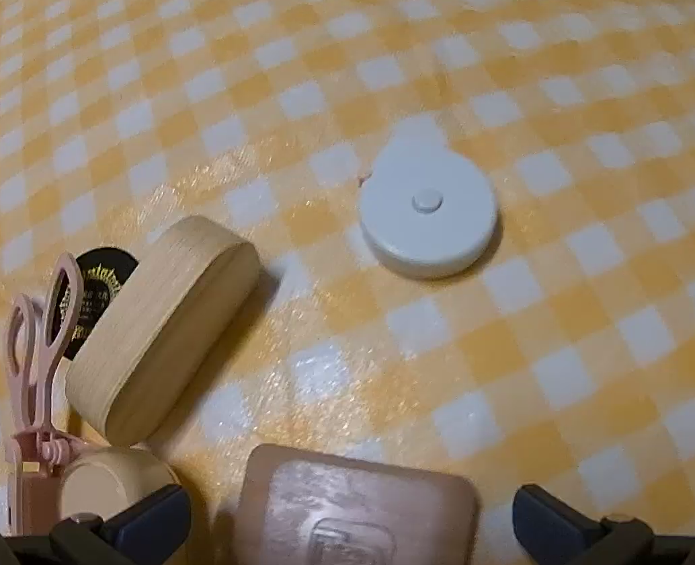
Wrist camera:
is there a white round disc here Yes
Which lies at a shorter distance from the camera: the spot at pixel x=398, y=562 or the spot at pixel x=172, y=275? The spot at pixel x=398, y=562
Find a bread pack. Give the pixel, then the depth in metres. No bread pack in view
Point to a wooden oval case, then give the depth in metres. x=164, y=329, 0.153 m
